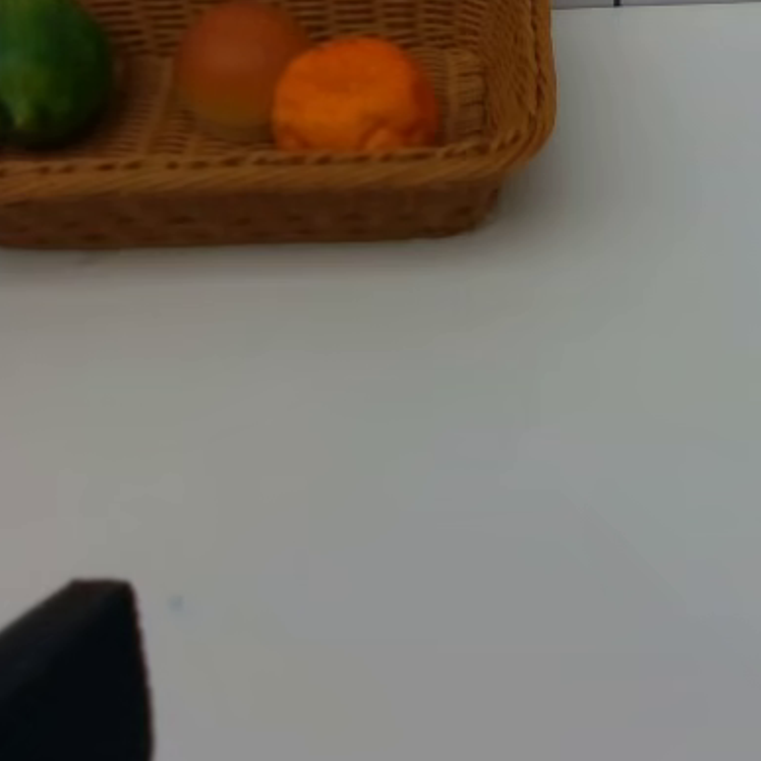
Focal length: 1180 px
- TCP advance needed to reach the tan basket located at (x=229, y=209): 38.9 cm
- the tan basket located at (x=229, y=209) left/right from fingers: 14.3 cm left
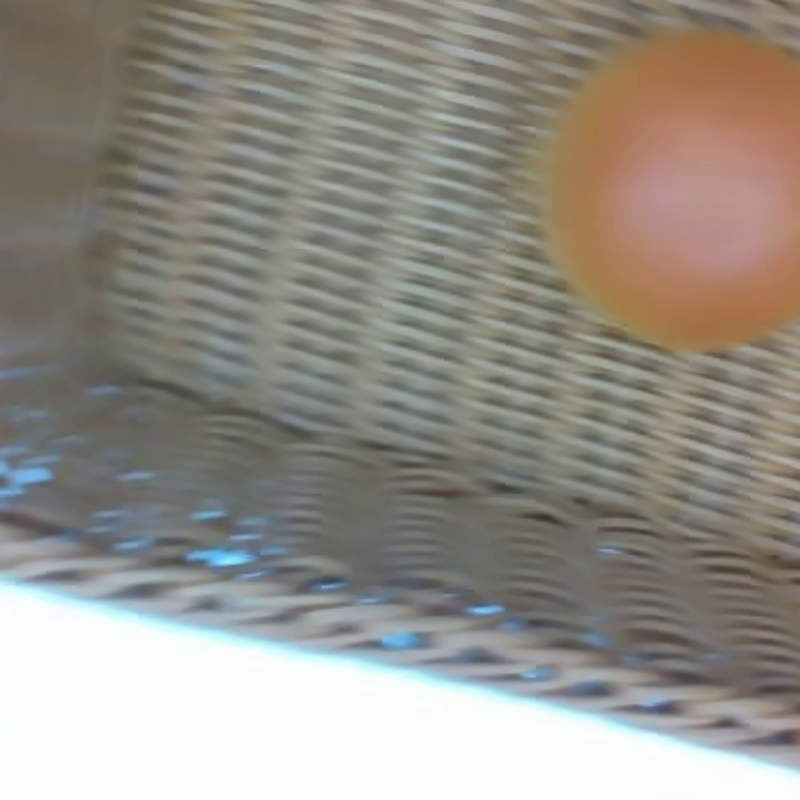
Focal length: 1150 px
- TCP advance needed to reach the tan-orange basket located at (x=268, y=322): 15.4 cm
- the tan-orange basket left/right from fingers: 3.0 cm left
